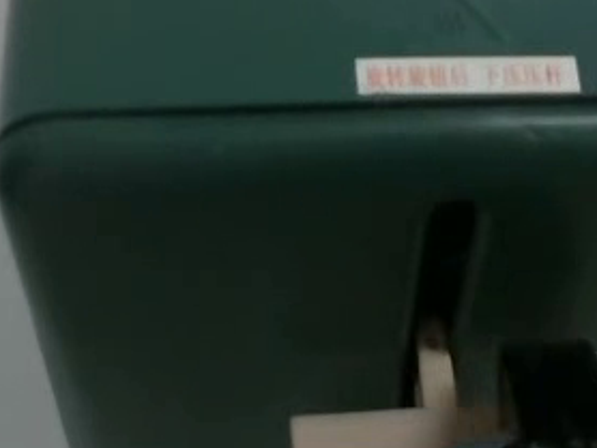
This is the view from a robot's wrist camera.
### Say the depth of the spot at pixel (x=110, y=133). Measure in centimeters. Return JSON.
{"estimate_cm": 17.6}

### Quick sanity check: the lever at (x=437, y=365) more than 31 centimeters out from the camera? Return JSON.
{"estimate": false}

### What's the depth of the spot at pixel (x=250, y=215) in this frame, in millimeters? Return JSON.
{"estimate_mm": 182}

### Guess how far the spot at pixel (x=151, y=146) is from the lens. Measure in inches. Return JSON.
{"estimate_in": 6.9}

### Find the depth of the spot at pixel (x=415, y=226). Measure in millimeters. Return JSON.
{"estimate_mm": 187}

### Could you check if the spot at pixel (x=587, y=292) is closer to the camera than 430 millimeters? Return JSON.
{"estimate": true}

